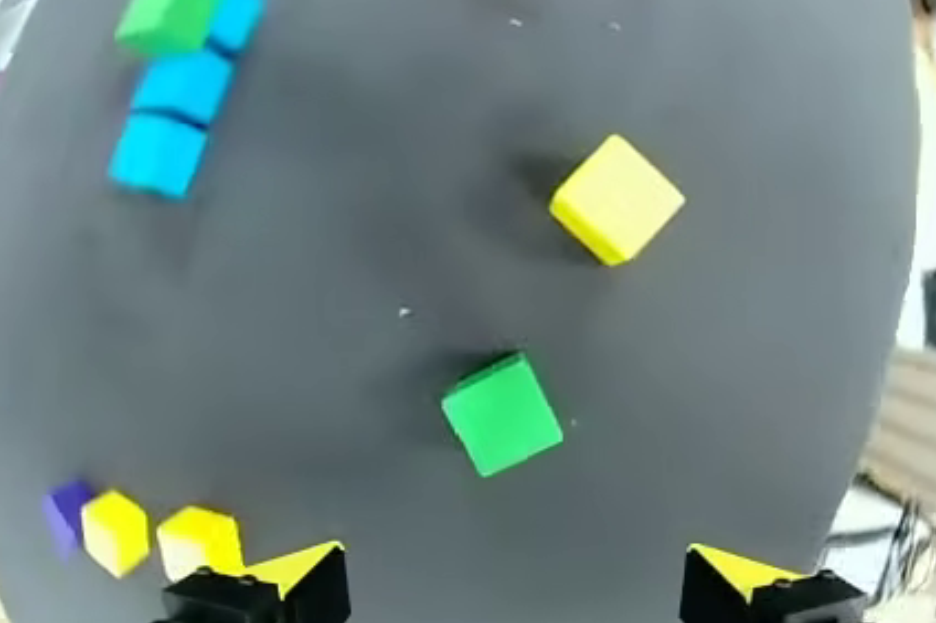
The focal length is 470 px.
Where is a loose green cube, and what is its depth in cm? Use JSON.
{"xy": [504, 412], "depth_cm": 14.7}
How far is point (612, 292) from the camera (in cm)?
17.0
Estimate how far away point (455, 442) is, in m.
0.180
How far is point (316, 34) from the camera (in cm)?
14.9
